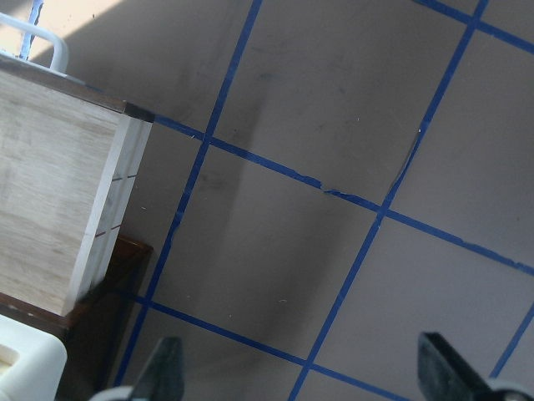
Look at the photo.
**To point the jaws dead-on at the white bar handle, how much should they move horizontally and vertically in the gripper's frame?
A) left: 7 inches / down: 6 inches B) left: 7 inches / up: 6 inches C) right: 7 inches / up: 6 inches D) right: 7 inches / down: 6 inches**
B) left: 7 inches / up: 6 inches

**Question for the scene: gripper goes 10 inches ahead in its facing direction — is the white bar handle still beyond it?
A) No B) Yes**
A) No

